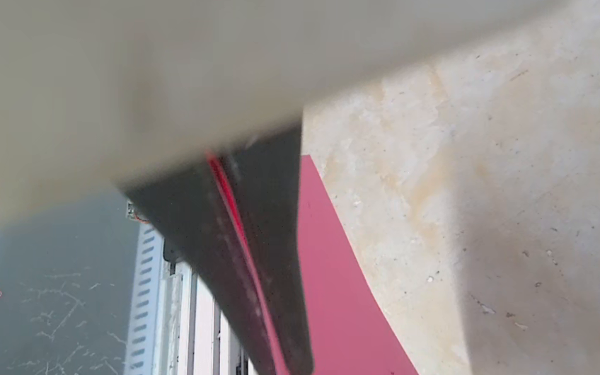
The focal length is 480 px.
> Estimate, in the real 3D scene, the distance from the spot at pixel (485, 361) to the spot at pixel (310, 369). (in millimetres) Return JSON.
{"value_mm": 241}
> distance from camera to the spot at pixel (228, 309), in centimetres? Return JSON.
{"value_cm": 9.4}
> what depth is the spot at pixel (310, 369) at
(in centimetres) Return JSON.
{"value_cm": 10.6}
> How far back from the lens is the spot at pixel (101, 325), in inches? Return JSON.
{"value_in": 20.0}
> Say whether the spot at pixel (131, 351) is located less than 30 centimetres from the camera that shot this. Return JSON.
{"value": false}
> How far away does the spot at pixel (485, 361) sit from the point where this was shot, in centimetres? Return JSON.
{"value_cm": 30.8}
